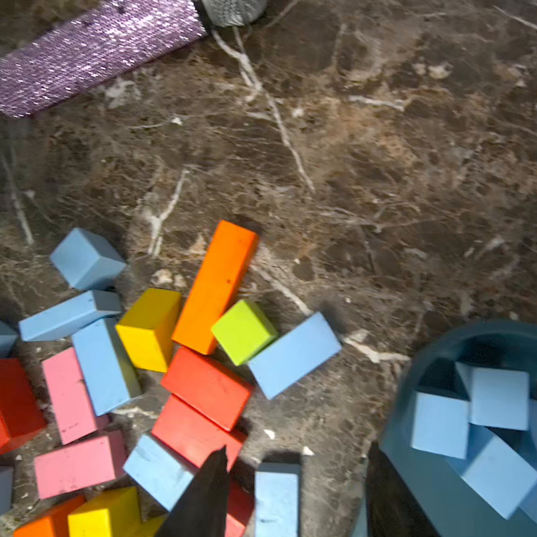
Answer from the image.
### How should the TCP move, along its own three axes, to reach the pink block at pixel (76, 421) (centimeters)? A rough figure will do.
The TCP reaches the pink block at pixel (76, 421) after a tool-frame translation of 16 centimeters to the left, 9 centimeters down and 10 centimeters forward.

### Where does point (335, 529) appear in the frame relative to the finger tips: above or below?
In the frame, point (335, 529) is below the finger tips.

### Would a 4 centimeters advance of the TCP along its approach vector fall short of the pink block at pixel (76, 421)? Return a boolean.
true

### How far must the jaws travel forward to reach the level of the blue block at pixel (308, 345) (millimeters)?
109 millimeters or so.

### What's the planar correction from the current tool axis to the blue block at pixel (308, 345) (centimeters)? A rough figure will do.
It's 1 centimeter to the right and 4 centimeters down.

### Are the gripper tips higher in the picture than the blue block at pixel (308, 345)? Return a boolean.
False.

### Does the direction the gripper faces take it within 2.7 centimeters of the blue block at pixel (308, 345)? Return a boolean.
false

